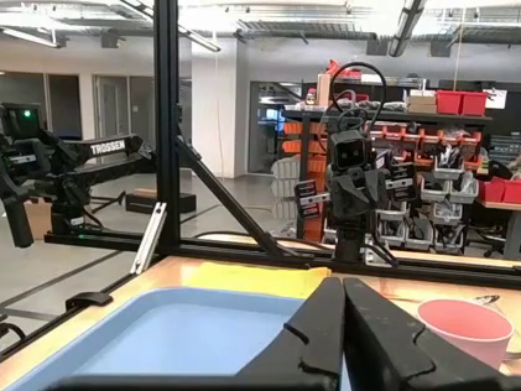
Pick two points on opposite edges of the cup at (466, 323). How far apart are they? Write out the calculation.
Real size ~ 8.1 cm
Edges: (427, 302), (506, 345)
Size in the image = sqrt((506 - 427)**2 + (345 - 302)**2) = 90 px
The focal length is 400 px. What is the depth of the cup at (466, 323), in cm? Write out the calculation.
Depth = focal length * real size / size in the image = 400 * 8.1 / 90 = 36.0 cm
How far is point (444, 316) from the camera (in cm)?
38.2
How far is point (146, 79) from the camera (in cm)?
471.1
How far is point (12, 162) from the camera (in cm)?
62.9
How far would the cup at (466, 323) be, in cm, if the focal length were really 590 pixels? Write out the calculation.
Depth = focal length * real size / size in the image = 590 * 8.1 / 90 = 53.1 cm
